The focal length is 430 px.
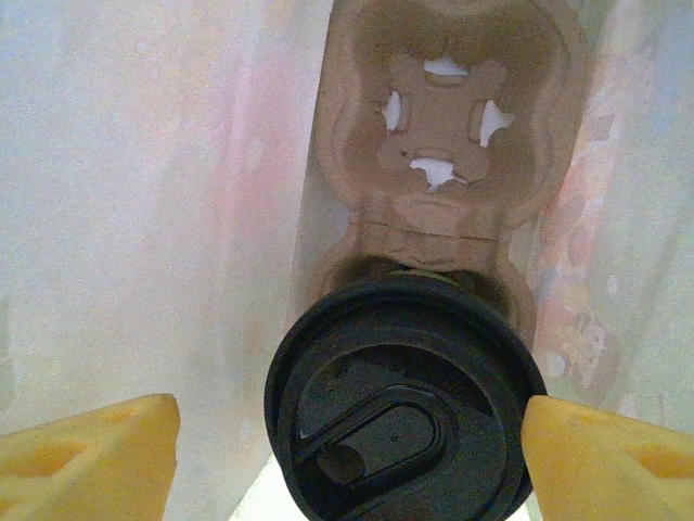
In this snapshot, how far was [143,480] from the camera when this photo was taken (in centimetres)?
7.9

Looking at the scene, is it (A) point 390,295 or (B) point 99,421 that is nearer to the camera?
(B) point 99,421

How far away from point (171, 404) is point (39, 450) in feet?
0.078

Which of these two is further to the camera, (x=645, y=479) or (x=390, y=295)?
(x=390, y=295)

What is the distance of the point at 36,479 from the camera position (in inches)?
2.38

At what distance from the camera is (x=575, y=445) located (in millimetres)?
74

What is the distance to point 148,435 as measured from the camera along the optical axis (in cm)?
8.0

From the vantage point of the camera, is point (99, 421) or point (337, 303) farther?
point (337, 303)

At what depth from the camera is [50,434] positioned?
72 mm

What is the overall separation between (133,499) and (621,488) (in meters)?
0.081

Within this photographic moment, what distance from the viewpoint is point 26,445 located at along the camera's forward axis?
7.0 centimetres

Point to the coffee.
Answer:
(406, 419)

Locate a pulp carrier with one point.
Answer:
[449, 119]

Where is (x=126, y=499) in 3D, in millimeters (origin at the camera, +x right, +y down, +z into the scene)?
(-39, 42, 73)

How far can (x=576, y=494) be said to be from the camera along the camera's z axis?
0.073m

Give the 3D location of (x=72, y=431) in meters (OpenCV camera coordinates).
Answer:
(-0.048, 0.030, 0.073)

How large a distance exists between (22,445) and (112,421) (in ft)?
0.043

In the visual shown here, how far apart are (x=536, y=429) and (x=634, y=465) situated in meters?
0.025

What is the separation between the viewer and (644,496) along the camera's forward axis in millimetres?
57
